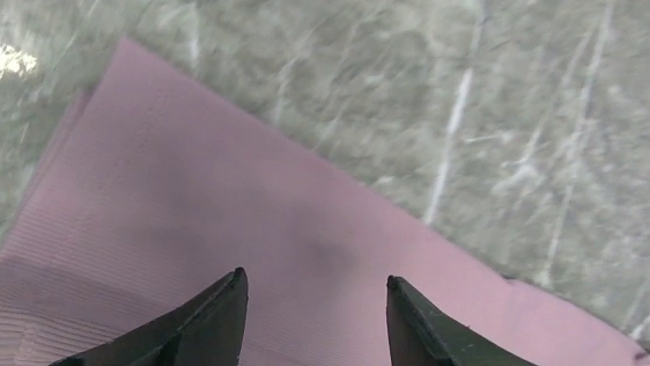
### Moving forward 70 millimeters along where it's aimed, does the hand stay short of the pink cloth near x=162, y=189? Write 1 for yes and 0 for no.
0

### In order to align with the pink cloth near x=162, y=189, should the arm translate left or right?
Left

